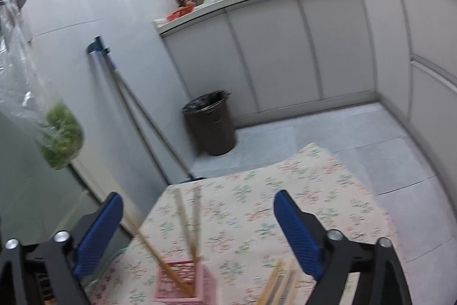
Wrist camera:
> For a two-finger grasp, how wide is the dark waste bin seen at (206, 114), in cm?
23.2cm
> Tell me the distance from the viewpoint to the dark waste bin seen at (206, 114). [cm]
101.4cm
> Before I go further, how long is the dark waste bin seen at (206, 114), in cm?
36.3cm
> From where this photo was taken, how far away is the pink holder seen at (168, 293), in cm?
26.4cm
